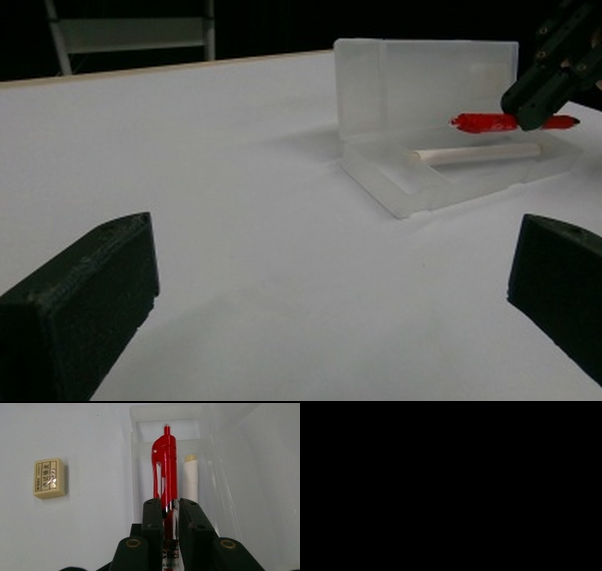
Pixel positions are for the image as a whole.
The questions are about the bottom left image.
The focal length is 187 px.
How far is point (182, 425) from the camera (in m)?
0.19
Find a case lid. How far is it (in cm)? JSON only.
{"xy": [269, 474], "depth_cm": 17.1}
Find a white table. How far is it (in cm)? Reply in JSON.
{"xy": [12, 547], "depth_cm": 15.2}
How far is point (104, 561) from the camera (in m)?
0.15
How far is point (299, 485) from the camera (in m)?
0.17
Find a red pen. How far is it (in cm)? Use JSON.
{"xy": [164, 470], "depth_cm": 9.4}
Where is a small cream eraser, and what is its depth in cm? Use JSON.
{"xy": [49, 477], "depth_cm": 15.8}
